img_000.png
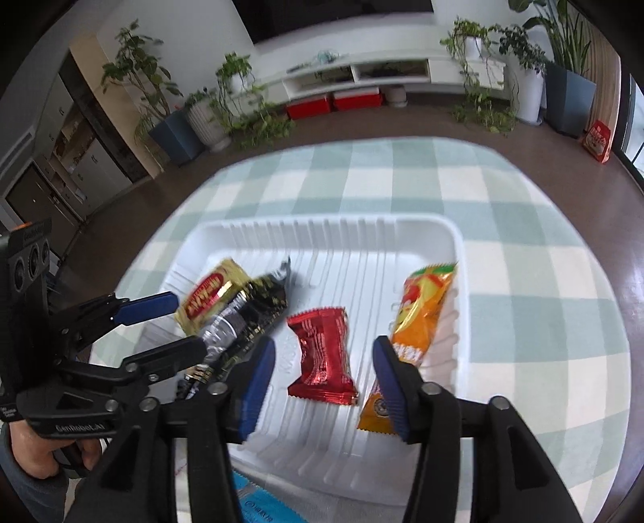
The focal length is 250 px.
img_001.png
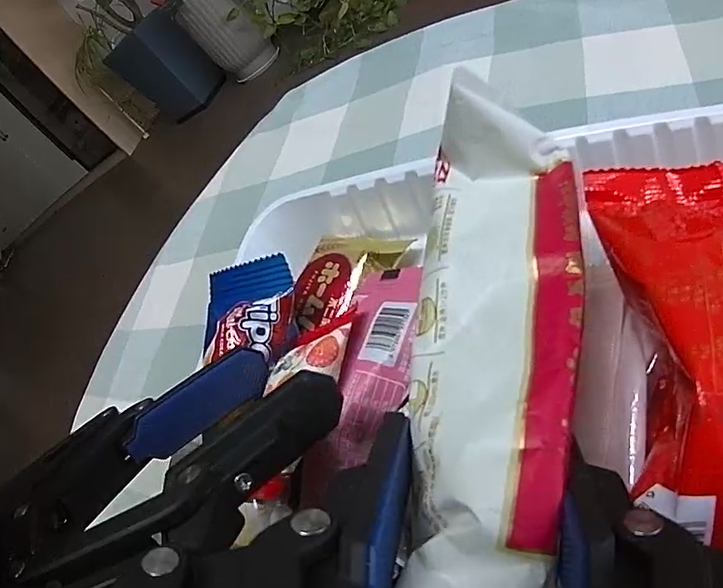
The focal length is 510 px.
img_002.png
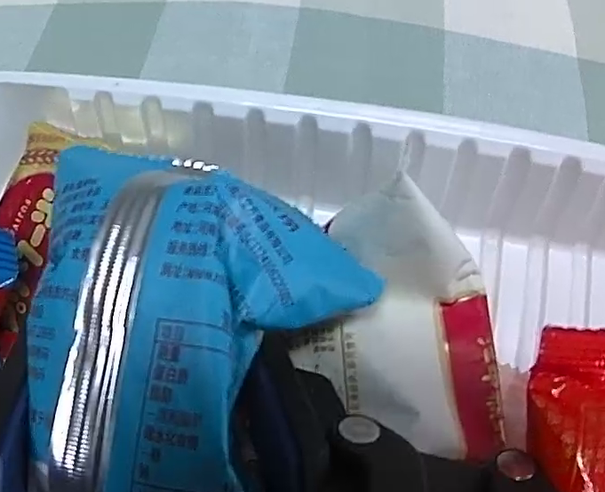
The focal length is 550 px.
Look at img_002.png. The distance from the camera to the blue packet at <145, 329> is 8 cm.
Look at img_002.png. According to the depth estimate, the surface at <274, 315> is 9 cm from the camera.
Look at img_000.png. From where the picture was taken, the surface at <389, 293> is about 18 cm away.
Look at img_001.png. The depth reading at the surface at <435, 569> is 8 cm.
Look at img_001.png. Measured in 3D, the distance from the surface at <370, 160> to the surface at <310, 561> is 22 cm.
